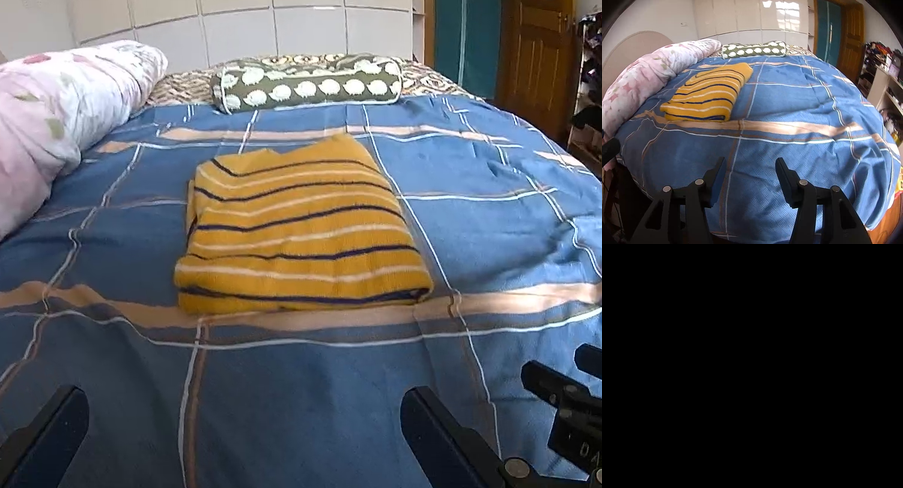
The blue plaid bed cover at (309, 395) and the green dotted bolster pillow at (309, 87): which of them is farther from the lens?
The green dotted bolster pillow

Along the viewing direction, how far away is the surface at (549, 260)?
Approximately 13.4 inches

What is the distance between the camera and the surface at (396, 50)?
Approximately 83.7 inches

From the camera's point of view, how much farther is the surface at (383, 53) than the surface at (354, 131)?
Approximately 59.3 inches

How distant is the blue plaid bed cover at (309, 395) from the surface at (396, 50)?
Approximately 95.4 inches

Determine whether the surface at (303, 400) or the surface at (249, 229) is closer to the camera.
The surface at (303, 400)

